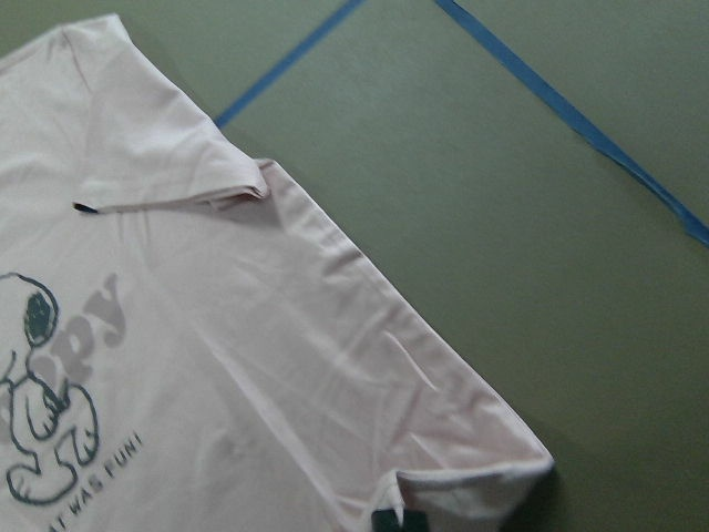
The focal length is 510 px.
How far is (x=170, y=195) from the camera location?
36.2cm

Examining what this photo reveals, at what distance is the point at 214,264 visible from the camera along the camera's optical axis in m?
0.343

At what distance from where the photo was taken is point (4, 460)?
0.355m

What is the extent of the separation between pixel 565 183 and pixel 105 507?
34.4 cm

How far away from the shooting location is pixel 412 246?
31.0 cm

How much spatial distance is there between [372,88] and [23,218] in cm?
29.4

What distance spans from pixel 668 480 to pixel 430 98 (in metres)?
0.250

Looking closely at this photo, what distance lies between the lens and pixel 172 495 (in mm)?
313

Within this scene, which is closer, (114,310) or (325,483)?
(325,483)

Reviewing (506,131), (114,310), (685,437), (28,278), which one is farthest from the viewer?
(28,278)

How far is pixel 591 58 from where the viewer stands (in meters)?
0.306

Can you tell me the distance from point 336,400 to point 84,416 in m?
0.178

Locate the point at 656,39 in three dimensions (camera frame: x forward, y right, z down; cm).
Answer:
(29.7, 17.5, -13.1)

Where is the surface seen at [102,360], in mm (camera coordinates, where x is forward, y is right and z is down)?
(350, -173, 66)

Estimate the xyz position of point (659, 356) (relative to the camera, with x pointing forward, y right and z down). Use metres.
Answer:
(0.261, 0.155, 0.047)

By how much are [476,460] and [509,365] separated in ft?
0.174

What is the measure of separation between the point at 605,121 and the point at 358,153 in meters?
0.148

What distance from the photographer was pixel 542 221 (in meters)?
0.292

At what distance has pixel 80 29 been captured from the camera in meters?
0.435

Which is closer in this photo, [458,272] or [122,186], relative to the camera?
[458,272]

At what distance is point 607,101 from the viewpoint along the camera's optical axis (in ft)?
0.974

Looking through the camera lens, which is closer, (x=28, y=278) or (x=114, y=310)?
(x=114, y=310)

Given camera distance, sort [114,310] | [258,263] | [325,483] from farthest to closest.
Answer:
[114,310] > [258,263] > [325,483]
